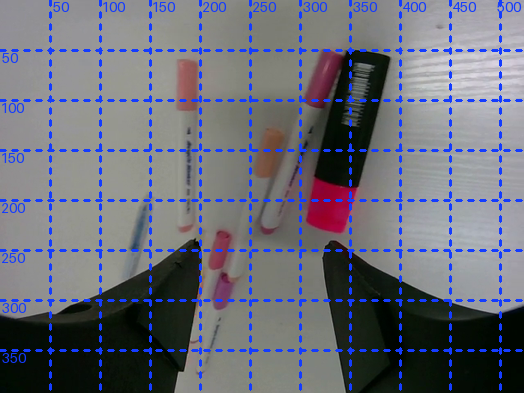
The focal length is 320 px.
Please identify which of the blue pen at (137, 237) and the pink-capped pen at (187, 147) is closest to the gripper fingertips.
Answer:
The pink-capped pen
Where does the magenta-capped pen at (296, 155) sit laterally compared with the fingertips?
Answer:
Right by 2.1 cm
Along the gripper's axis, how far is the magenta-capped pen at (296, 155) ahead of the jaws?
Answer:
7.0 cm
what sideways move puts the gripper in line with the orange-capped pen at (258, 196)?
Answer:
Left by 0.3 cm
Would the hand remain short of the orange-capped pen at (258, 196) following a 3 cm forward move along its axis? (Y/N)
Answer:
Y
